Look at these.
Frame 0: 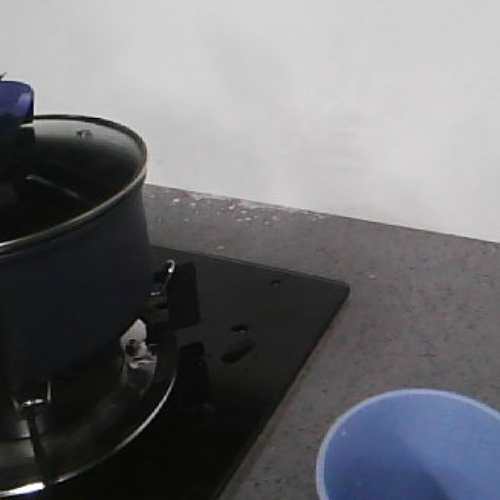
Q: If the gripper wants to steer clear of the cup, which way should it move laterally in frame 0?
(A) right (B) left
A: B
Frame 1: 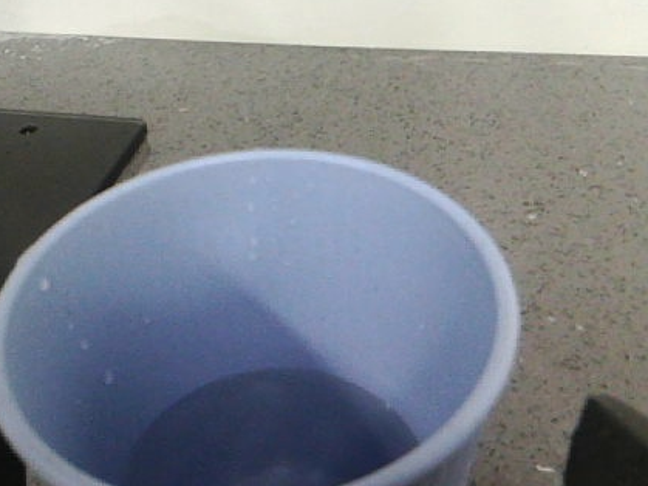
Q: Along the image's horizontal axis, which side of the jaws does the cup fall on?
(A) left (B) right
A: A
